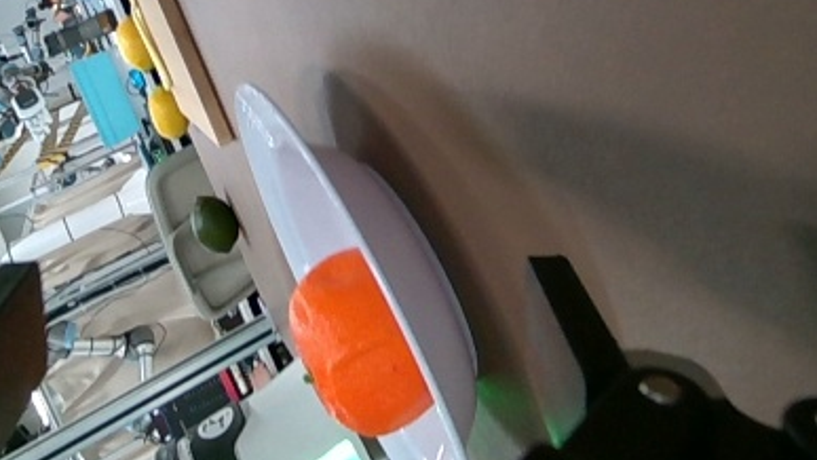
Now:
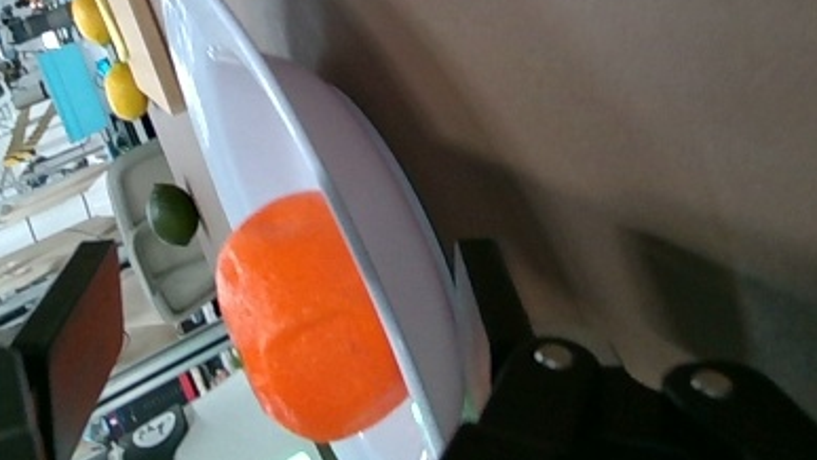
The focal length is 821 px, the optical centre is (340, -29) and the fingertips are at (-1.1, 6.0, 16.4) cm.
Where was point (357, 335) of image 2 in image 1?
[396, 359]
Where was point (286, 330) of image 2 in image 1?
[345, 357]
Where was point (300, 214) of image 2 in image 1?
[351, 269]
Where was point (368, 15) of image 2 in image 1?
[396, 128]
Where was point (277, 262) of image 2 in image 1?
[336, 307]
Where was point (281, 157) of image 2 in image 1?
[332, 224]
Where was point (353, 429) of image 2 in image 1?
[396, 426]
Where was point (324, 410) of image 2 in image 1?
[374, 413]
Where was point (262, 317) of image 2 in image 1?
[328, 347]
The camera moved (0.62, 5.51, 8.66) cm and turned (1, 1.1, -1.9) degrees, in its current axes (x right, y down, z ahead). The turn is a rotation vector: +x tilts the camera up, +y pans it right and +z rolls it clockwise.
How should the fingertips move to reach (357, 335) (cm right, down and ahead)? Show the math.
Match in image 1: (396, 359)
Lens distortion: small
Corrected for the turn = (396, 359) rotated by (-1, -1.1, 1.9) degrees = (367, 378)
Shift in y = 378 - 335 = 43 px
Pixels from centre = 378 - (-29) = 407 px
Depth = (focal length * move down - pixels from centre * move ahead) / shift = (821 * 5.51 - 407 * 8.66) / 43 = (4523.71 - 3524.62) / 43 = 999.09 / 43 = 23.2 cm
Right of the camera = (x - centre x) * depth / focal length = (357 - 340) * 23.2 / 821 = 0.5 cm
Down from the camera = (y - centre y) * depth / focal length = (335 - (-29)) * 23.2 / 821 = 10.3 cm
From the fingertips = (right, down, depth) - fingertips = (0.5, 10.3, 23.2) - (-1.1, 6.0, 16.4) = (1.6, 4.3, 6.8) cm
Is that point where the fingertips would close? no
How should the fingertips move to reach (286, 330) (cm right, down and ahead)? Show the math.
Match in image 1: (345, 357)
Lens distortion: small
Corrected for the turn = (345, 357) rotated by (-1, -1.1, 1.9) degrees = (316, 374)
Shift in y = 374 - 330 = 44 px
Pixels from centre = 374 - (-29) = 403 px
Depth = (focal length * move down - pixels from centre * move ahead) / shift = (821 * 5.51 - 403 * 8.66) / 44 = (4523.71 - 3489.98) / 44 = 1033.73 / 44 = 23.5 cm
Right of the camera = (x - centre x) * depth / focal length = (286 - 340) * 23.5 / 821 = -1.5 cm
Down from the camera = (y - centre y) * depth / focal length = (330 - (-29)) * 23.5 / 821 = 10.3 cm
From the fingertips = (right, down, depth) - fingertips = (-1.5, 10.3, 23.5) - (-1.1, 6.0, 16.4) = (-0.4, 4.3, 7.1) cm
Is that point where the fingertips would close? no
